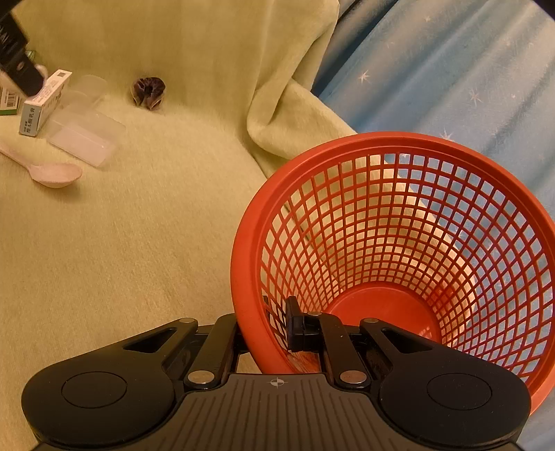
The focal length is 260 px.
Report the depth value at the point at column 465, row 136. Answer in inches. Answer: around 15.0 inches
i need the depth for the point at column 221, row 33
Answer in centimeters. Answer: around 34.9 centimeters
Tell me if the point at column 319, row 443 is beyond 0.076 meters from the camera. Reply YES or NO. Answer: NO
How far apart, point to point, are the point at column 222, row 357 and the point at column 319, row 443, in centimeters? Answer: around 3.8 centimeters
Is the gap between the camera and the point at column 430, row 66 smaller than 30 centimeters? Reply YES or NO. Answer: NO
